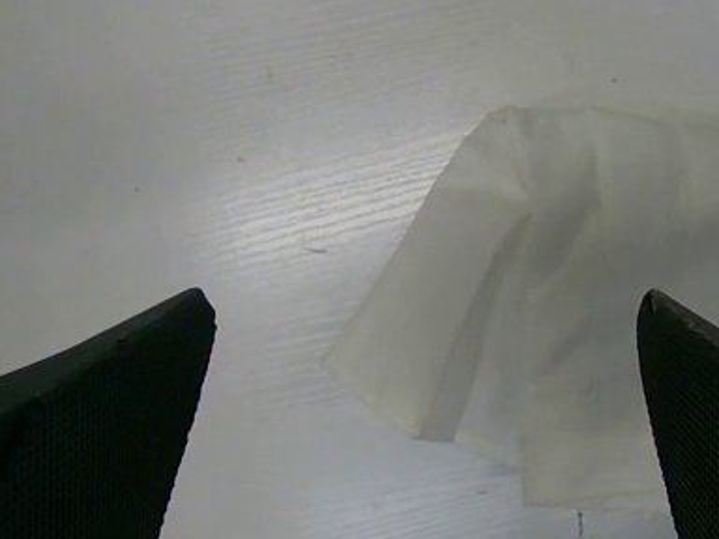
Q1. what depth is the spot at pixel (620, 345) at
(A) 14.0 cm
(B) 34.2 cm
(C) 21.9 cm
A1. B

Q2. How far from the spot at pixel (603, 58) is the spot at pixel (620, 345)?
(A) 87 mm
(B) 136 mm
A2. B

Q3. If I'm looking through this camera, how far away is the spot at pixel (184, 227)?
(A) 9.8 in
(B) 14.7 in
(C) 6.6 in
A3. B

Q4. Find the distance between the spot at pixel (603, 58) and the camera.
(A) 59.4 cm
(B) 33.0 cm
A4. B

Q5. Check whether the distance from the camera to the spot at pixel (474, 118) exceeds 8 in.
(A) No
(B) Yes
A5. B

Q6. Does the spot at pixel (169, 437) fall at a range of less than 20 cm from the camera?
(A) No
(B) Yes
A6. B

